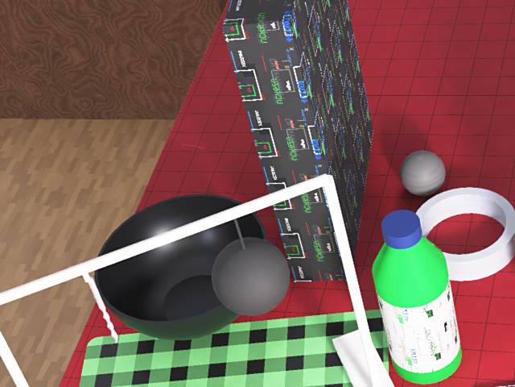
closer: point x=356, y=307 or point x=342, y=317 - Point x=356, y=307
closest between the bowl @ x=172, y=268 and point x=422, y=260 - Point x=422, y=260
point x=141, y=296 z distance from camera - 4 feet
3D dist the bowl @ x=172, y=268 to point x=422, y=260 - 1 foot
camera depth of point x=422, y=301 - 3 feet
point x=141, y=296 distance from the ball @ x=422, y=172 - 1 foot
